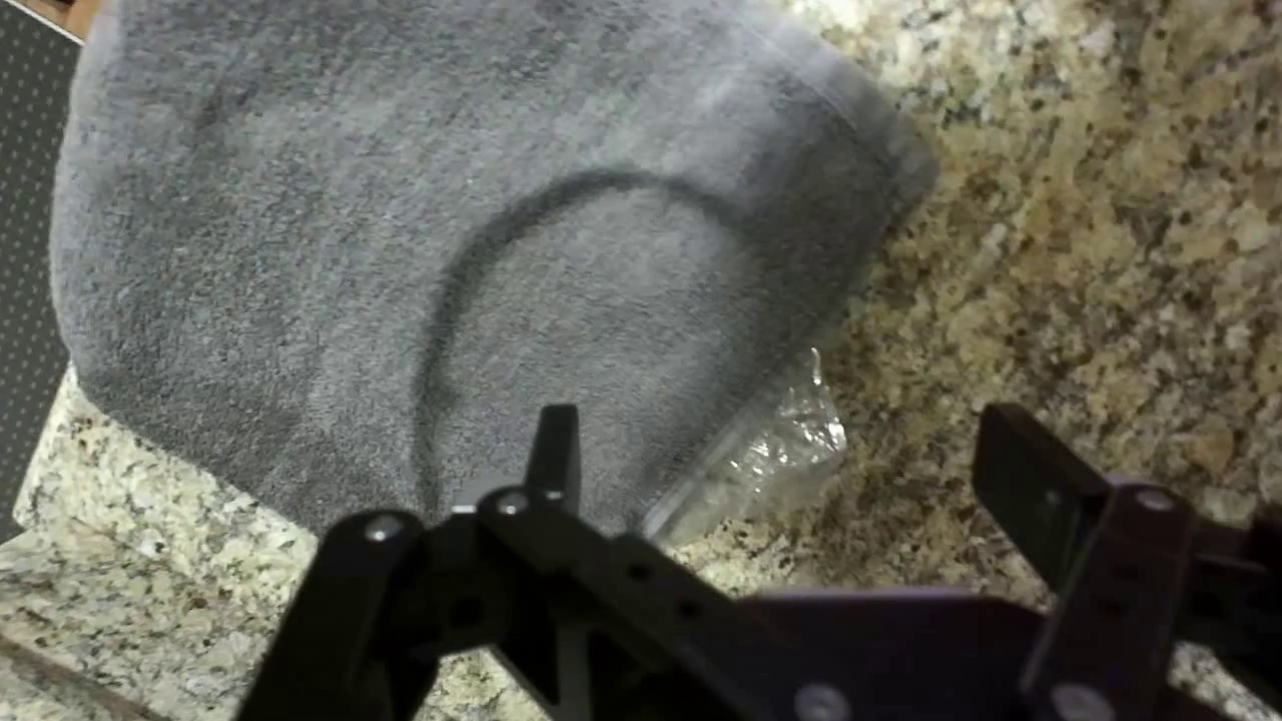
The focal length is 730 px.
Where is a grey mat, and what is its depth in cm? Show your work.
Position in the image: (301, 251)
Opposite edges: (50, 272), (862, 272)
Apparent span = 862 - 50 = 812 px
Physical span ≈ 34.7 cm
Distance = focal length × physical span / apparent span = 730 × 34.7 / 812 = 31.2 cm
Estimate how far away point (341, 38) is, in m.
0.280
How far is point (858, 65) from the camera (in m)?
0.296
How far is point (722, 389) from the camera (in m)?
0.320
